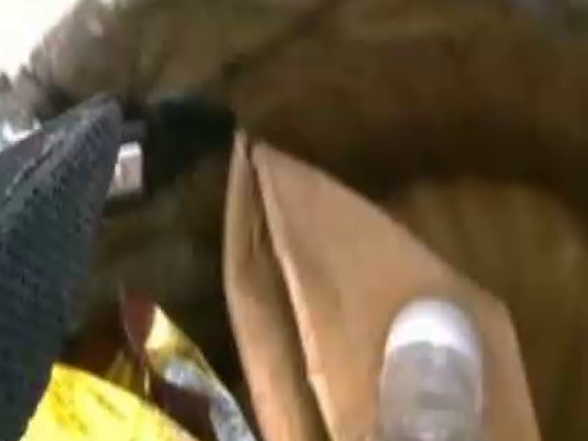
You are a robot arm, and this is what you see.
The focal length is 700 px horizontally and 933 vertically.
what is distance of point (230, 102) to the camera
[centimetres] 21.5 centimetres
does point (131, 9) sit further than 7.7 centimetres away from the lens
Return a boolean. true
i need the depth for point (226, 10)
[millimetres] 190 millimetres
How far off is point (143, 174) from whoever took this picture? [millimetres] 211 millimetres
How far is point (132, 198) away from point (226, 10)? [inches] 2.1 inches
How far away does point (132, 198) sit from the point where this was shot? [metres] 0.214 metres
